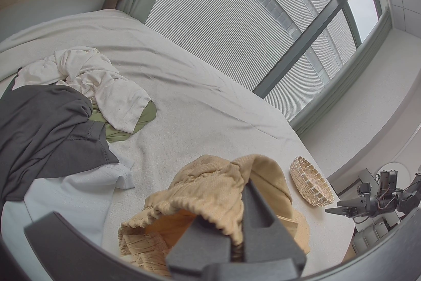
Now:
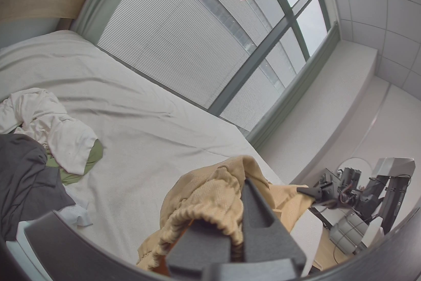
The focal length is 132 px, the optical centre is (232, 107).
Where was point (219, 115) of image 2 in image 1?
[263, 98]
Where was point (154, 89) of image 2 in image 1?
[202, 66]
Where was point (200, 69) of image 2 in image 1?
[247, 50]
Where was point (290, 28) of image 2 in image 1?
[340, 11]
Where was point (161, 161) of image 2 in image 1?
[213, 130]
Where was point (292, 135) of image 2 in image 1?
[336, 128]
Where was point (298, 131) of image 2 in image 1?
[342, 123]
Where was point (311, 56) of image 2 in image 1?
[362, 43]
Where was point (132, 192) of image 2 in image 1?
[184, 156]
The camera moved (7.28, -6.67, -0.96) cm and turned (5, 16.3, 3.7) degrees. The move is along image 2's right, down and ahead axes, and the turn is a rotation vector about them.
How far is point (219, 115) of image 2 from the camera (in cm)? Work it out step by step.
Same point in image 1: (263, 98)
Lens distortion: small
Corrected for the turn = (263, 98) rotated by (-5, -16.3, -3.7) degrees = (225, 109)
Disparity in x = 225 - 219 = 6 px, too small to triangulate
Depth by eye ≈ 153.3 cm
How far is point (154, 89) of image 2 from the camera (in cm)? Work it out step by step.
Same point in image 1: (202, 66)
Lens distortion: too large to triangulate
Depth by eye ≈ 89.9 cm
